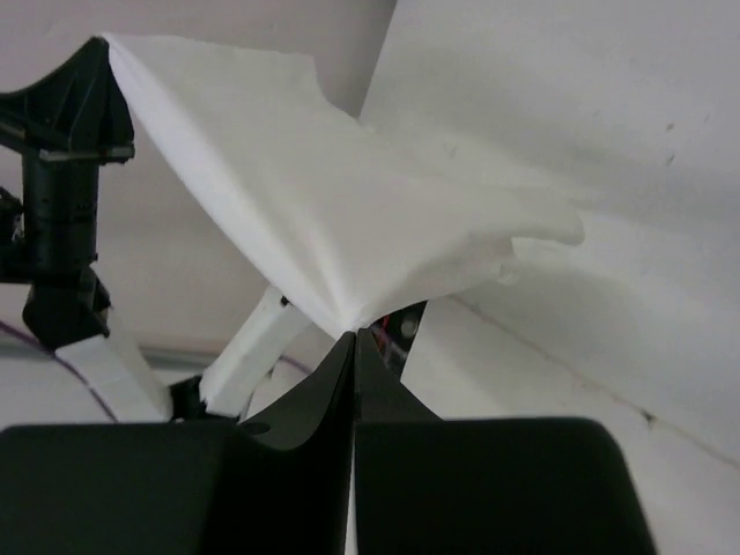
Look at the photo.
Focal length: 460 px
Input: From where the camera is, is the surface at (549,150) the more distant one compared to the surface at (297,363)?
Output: No.
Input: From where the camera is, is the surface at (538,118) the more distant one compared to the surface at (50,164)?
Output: Yes.
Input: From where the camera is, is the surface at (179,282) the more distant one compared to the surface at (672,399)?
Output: Yes.
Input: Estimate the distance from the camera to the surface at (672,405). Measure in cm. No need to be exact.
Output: 32 centimeters or so.
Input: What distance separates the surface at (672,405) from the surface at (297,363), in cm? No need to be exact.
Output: Just about 58 centimeters.
